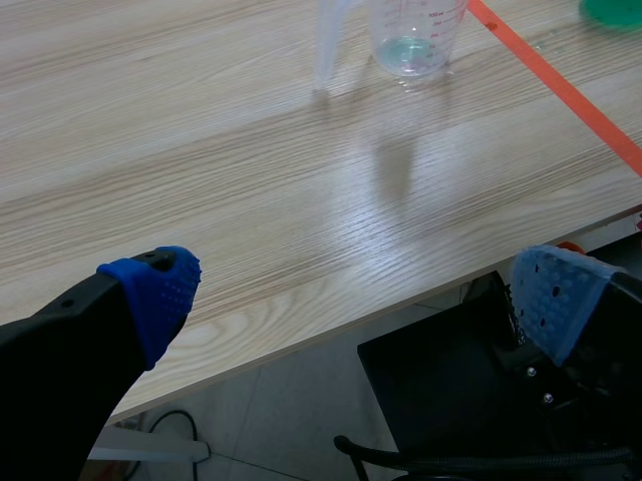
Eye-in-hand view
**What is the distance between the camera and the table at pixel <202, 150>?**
0.333 m

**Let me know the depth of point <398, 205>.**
0.293 m

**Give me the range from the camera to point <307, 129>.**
0.335 m

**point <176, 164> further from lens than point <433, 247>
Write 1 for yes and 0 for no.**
1

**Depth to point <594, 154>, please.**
0.302 m

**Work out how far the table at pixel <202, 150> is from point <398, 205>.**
0.171 m

